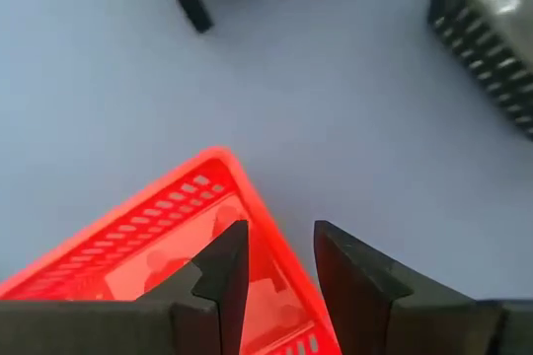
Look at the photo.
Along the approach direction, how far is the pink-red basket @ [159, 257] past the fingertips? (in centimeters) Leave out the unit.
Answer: 6.1
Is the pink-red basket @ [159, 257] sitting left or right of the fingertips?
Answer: left
